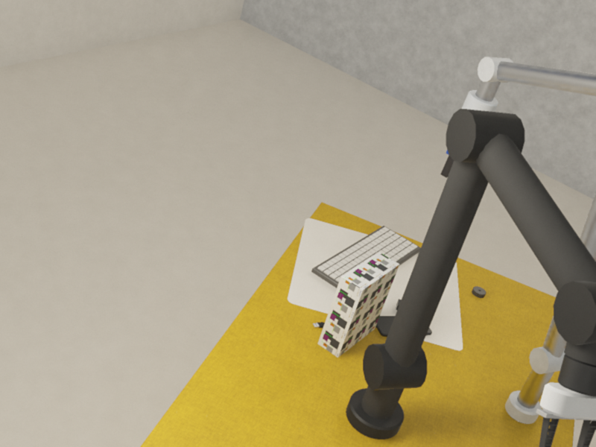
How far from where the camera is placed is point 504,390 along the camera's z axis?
193.2 centimetres

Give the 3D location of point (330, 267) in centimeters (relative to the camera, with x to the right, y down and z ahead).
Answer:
(8.3, 11.3, 214.0)

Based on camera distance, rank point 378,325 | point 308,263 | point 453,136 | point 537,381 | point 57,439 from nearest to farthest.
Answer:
point 453,136 → point 537,381 → point 378,325 → point 308,263 → point 57,439

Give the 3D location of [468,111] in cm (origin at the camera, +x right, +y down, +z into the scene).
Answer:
(27.8, -18.3, 137.4)

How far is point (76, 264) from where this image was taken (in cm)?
331.9

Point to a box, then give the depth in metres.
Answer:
(357, 303), 1.797 metres

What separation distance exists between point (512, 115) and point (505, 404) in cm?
76.0

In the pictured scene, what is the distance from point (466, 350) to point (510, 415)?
21.5 centimetres

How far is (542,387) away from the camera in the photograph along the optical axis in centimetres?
181.2

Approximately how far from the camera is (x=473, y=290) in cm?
223.6

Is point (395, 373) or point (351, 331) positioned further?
point (351, 331)

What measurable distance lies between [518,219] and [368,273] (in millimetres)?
580

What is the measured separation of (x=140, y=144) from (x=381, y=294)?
2.606 metres

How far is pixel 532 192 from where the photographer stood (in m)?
1.295

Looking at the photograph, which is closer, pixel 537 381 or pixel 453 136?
pixel 453 136

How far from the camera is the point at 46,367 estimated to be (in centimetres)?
282.4

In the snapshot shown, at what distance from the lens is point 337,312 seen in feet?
6.030

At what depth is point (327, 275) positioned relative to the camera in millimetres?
2114
